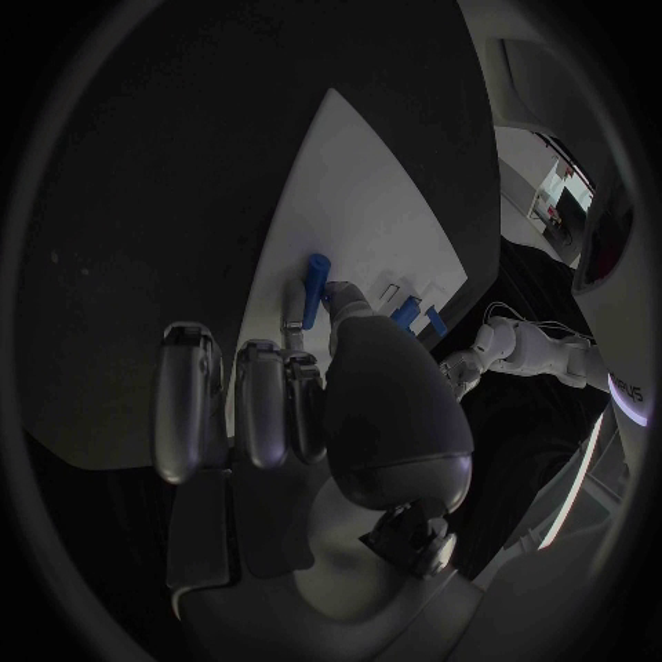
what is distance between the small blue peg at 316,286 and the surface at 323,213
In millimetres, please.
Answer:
35
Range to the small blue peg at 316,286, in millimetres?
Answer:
112
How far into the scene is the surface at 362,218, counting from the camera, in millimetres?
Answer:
107
